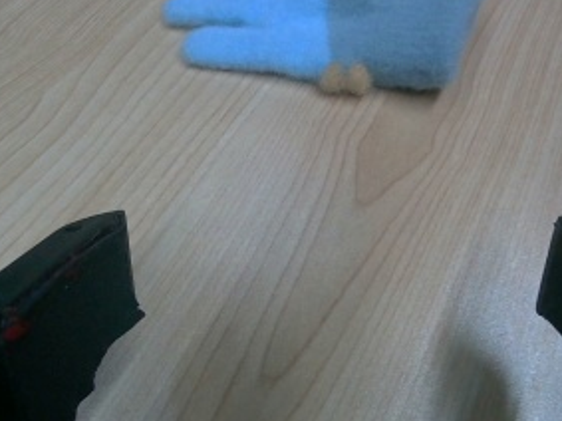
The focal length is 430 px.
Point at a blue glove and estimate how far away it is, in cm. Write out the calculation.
Pixel: (302, 28)
Opposite edges: (189, 34), (467, 34)
Size in the image = 467 - 189 = 278 px
Real size ~ 10.6 cm
Depth = focal length * real size / size in the image = 430 * 10.6 / 278 = 16.4 cm
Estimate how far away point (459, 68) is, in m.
0.17
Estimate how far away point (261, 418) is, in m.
0.10
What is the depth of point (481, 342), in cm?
10.9
